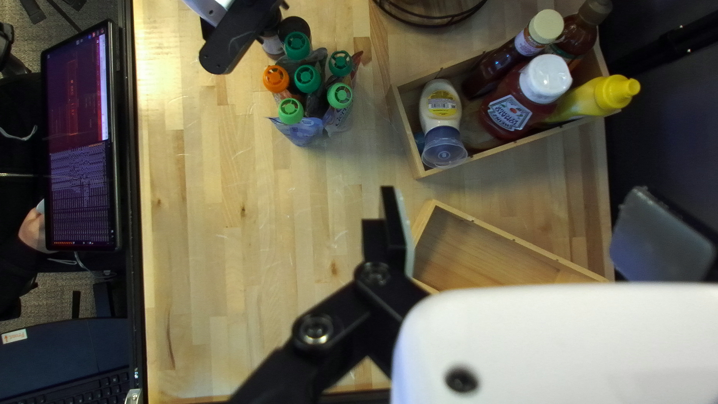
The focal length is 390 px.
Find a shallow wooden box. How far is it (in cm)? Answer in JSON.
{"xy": [405, 91], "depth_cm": 61.3}
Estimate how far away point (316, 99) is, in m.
0.501
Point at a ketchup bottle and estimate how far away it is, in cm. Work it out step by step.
Location: (519, 104)
Edge pixels: (506, 76), (546, 116)
Apparent size = sqrt((546 - 506)^2 + (116 - 76)^2) = 57 px
Physical size ≈ 7.1 cm
Depth = focal length * physical size / apparent size = 390 * 7.1 / 57 = 48.6 cm
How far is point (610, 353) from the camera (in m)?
0.067
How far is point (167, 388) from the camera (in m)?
0.620
